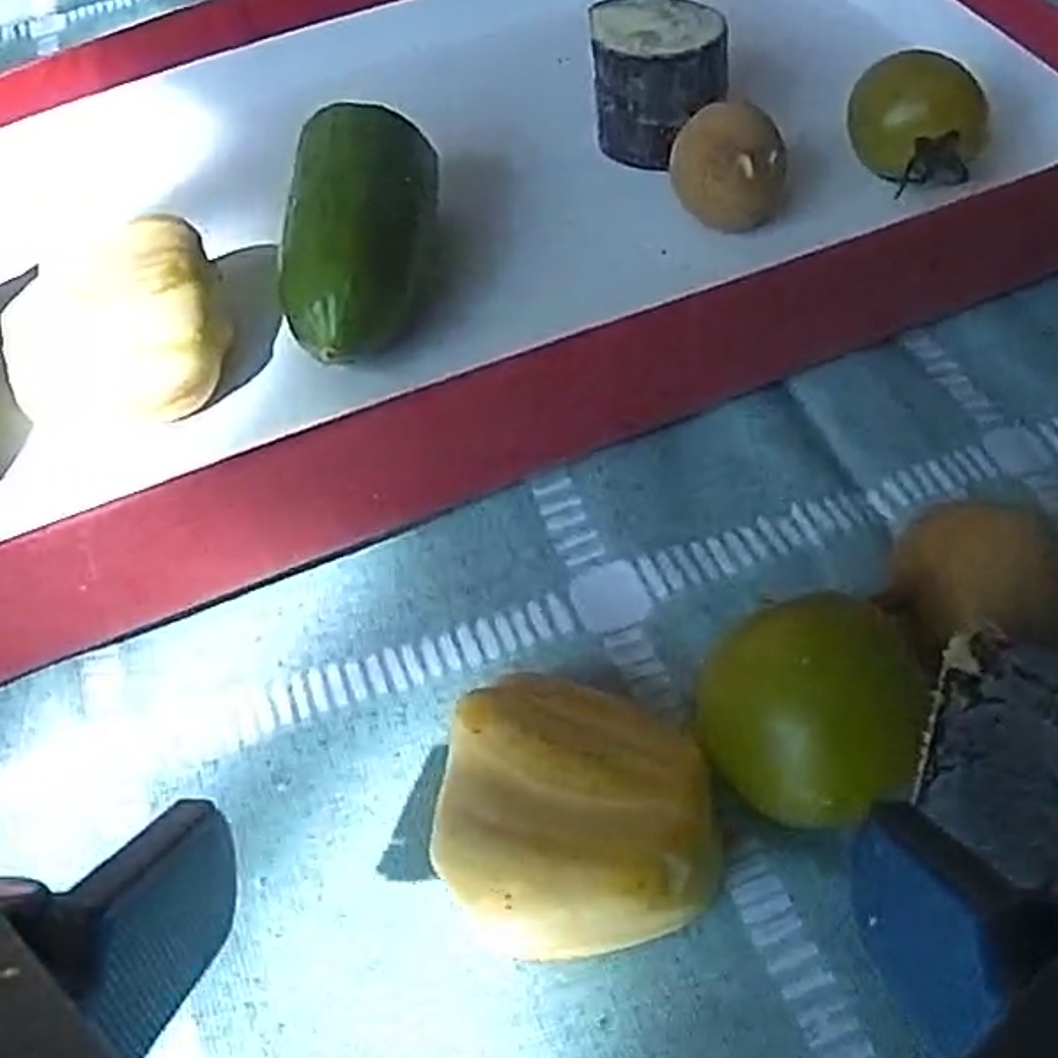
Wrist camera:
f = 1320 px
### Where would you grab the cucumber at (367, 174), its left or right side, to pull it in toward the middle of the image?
right

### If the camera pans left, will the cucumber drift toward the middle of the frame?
yes

